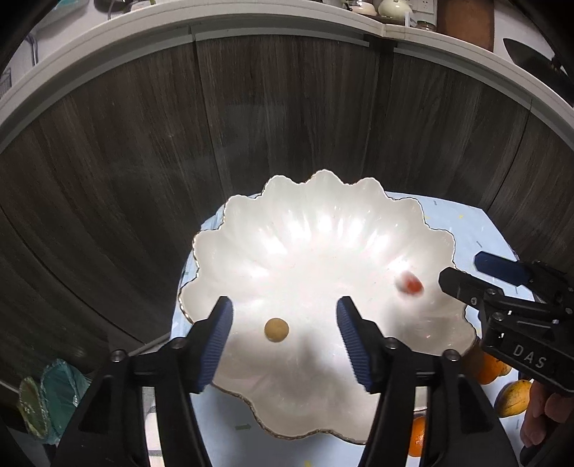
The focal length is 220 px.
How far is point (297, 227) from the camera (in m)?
0.276
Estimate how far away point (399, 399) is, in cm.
4.8
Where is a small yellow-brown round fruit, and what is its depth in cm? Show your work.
Position in the image: (276, 328)
Endpoints: (265, 324), (286, 335)
Size in pixels = sqrt((286 - 265)^2 + (335 - 324)^2) = 24 px
Actual size: about 2.4 cm
Depth = focal length * actual size / size in pixels = 220 * 2.4 / 24 = 22.0 cm
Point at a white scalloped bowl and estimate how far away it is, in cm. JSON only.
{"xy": [297, 247], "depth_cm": 27.4}
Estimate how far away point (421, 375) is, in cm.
6.1
